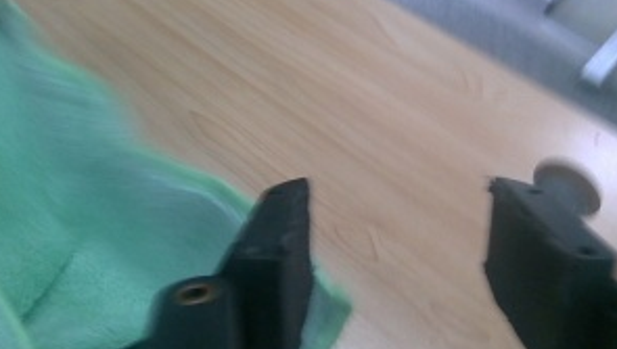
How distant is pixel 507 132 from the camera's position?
0.326 metres

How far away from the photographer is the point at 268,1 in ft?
1.292

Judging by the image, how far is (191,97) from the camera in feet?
1.050

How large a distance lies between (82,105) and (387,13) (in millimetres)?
253

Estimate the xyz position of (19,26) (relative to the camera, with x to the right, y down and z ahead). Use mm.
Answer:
(-201, -104, 347)

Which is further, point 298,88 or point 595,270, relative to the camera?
point 298,88

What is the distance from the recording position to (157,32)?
0.357m

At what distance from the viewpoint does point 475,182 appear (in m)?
0.296

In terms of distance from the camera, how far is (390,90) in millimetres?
342

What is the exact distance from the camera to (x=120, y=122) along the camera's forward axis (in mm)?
303

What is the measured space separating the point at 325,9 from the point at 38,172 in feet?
0.818

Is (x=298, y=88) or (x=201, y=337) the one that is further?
(x=298, y=88)

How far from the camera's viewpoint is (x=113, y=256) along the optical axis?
9.84 inches

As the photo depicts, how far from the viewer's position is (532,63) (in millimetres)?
1353

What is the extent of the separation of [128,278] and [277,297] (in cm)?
19.4

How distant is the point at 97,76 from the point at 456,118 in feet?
0.829

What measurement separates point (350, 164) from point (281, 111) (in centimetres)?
6.2

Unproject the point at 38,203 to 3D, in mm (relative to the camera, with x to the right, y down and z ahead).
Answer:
(-145, 16, 263)

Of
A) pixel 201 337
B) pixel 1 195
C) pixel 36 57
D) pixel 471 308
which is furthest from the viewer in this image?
pixel 36 57

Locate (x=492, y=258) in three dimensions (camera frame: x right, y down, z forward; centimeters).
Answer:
(3.9, 1.8, 9.2)

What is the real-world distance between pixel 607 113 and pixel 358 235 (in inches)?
51.61

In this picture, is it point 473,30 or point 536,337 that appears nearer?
point 536,337

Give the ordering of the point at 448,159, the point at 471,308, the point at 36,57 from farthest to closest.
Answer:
the point at 36,57 > the point at 448,159 > the point at 471,308
